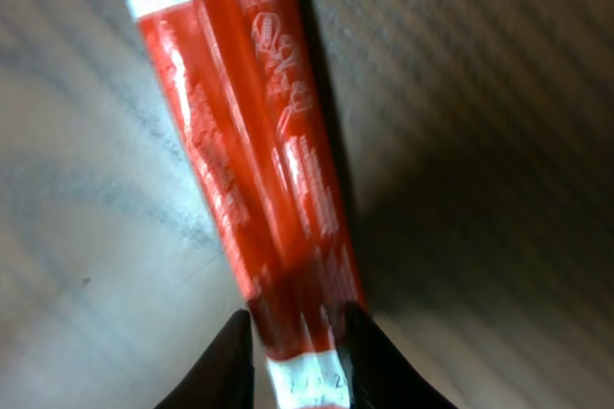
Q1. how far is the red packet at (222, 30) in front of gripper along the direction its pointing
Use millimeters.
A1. Around 7 millimeters forward.

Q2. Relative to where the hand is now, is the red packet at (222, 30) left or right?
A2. For the red packet at (222, 30), it's left.

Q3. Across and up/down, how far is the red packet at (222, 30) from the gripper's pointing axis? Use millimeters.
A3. Move the gripper 12 millimeters left and 70 millimeters up.

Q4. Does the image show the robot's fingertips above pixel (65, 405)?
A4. Yes.

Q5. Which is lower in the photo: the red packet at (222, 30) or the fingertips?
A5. The fingertips are lower in the photo.

